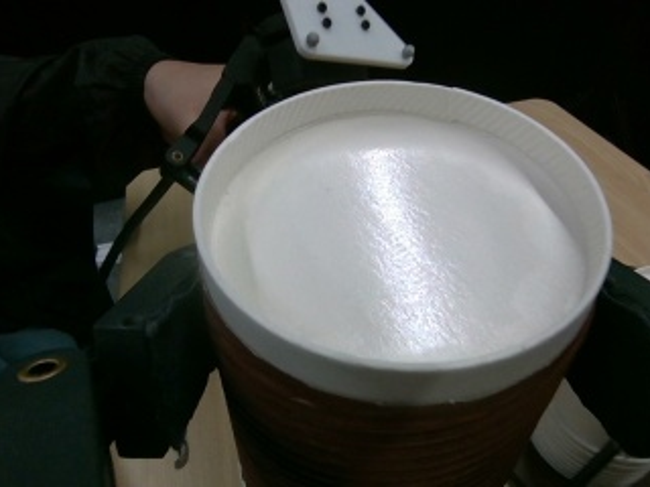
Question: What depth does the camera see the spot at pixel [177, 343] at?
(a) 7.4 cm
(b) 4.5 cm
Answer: (a) 7.4 cm

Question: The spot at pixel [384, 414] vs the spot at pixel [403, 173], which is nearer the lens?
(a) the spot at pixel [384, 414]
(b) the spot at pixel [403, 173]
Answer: (a) the spot at pixel [384, 414]

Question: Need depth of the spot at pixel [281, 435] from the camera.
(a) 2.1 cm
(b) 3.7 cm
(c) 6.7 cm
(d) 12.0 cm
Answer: (c) 6.7 cm

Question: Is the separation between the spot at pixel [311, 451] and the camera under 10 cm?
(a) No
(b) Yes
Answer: (b) Yes

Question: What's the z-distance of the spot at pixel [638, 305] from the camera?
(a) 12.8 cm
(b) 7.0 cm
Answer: (b) 7.0 cm

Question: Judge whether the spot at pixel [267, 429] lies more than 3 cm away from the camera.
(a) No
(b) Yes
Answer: (b) Yes

